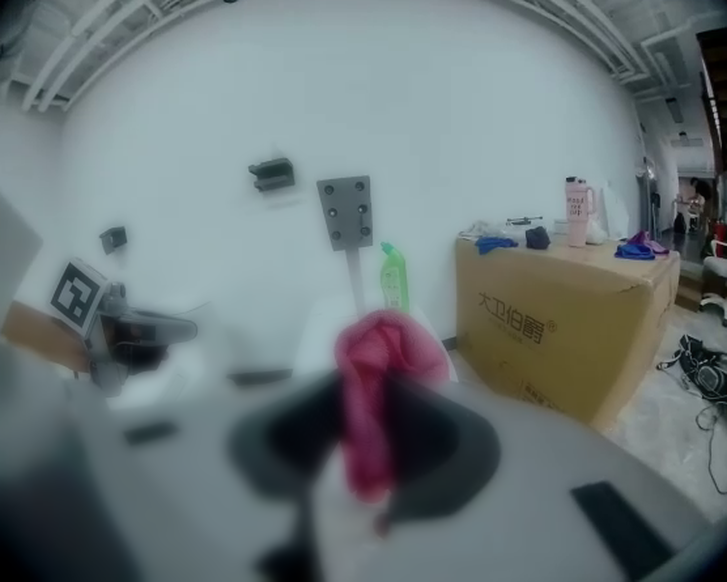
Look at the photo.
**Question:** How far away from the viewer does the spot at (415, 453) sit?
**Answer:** Approx. 3.1 inches.

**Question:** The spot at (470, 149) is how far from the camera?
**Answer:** Approx. 29.3 inches.

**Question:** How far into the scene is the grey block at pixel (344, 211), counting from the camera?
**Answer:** Approx. 9.4 inches.

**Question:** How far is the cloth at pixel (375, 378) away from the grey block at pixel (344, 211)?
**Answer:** Approx. 8.0 inches.

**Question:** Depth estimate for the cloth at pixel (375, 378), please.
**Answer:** Approx. 4.1 inches.

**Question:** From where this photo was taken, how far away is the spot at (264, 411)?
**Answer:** Approx. 2.5 inches.

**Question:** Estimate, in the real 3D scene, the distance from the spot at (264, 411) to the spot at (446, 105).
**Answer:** Approx. 46.4 inches.

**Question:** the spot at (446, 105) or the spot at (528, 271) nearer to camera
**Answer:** The spot at (528, 271).

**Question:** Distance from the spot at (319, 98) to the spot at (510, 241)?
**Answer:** Approx. 38.5 inches.

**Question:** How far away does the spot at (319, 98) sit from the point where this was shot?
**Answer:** Approx. 24.5 inches.

